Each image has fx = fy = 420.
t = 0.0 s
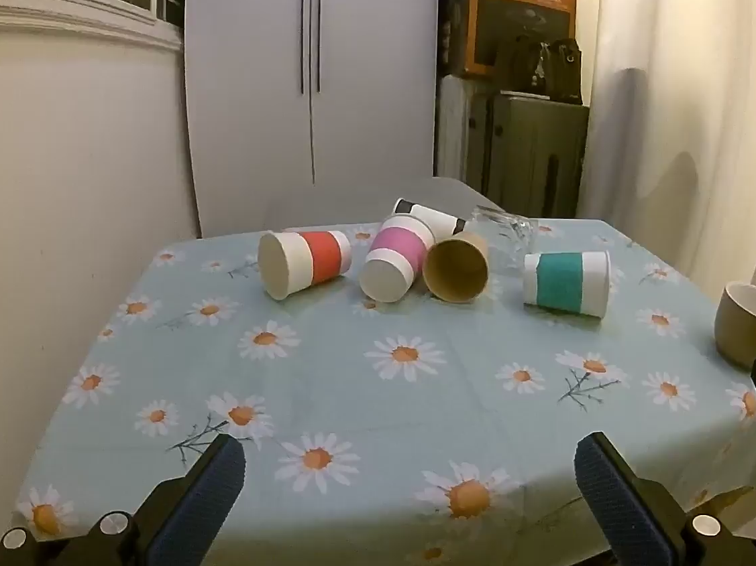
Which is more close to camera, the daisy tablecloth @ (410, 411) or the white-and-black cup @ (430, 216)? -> the daisy tablecloth
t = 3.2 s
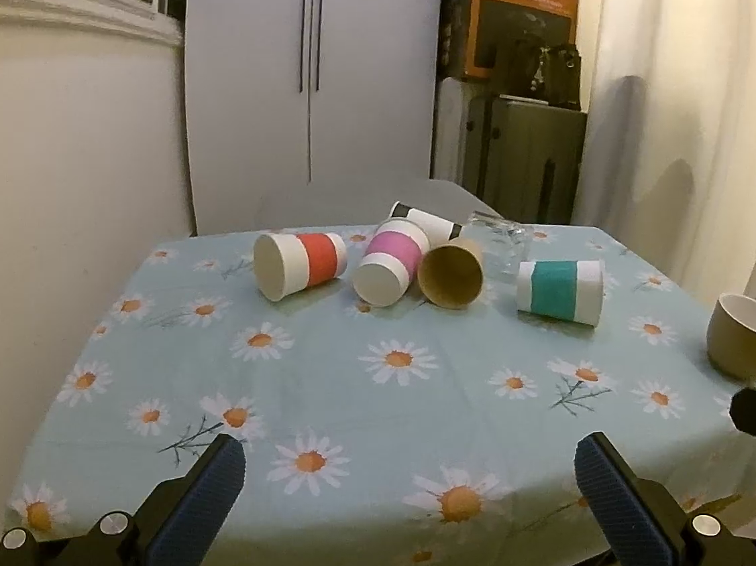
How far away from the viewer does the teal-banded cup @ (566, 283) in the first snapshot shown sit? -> ~402 millimeters
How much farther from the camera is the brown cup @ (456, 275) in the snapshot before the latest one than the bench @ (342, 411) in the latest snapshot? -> 139 millimeters
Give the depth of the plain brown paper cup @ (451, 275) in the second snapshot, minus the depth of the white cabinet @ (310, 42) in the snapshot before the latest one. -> -823 millimeters
